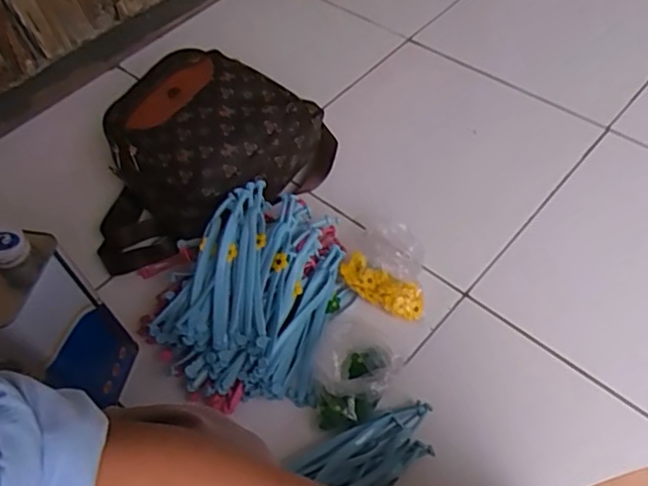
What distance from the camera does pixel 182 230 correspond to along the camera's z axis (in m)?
0.765

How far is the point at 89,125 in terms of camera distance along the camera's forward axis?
1.006 metres

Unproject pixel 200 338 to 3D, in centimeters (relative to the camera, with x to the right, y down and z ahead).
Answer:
(-13.7, 10.7, 63.6)

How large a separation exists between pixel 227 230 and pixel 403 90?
0.453 meters

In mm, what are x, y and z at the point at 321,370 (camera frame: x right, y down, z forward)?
(-3, 141, 630)

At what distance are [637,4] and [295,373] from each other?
1025 mm

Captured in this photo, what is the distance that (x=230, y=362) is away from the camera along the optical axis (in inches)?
26.21

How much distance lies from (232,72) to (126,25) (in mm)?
381

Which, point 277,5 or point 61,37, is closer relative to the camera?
point 61,37

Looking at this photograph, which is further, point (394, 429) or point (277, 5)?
point (277, 5)

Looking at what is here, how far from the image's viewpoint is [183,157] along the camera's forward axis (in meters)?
0.736

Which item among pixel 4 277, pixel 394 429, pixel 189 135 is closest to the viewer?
pixel 4 277

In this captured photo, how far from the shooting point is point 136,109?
30.20 inches

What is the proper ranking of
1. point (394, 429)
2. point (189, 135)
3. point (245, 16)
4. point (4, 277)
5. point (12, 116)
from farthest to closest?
point (245, 16) > point (12, 116) > point (189, 135) > point (394, 429) > point (4, 277)

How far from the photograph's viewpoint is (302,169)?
0.847m

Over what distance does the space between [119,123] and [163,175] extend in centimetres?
9.5

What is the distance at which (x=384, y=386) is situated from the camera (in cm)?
61.6

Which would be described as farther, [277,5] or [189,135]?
[277,5]

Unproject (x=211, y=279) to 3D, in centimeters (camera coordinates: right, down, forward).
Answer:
(-13.0, 4.2, 66.1)

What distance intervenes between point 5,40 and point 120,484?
2.786 feet

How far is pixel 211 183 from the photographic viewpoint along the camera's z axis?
73.6 centimetres

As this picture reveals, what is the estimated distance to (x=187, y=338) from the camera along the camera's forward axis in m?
0.628

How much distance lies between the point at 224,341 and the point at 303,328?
97mm
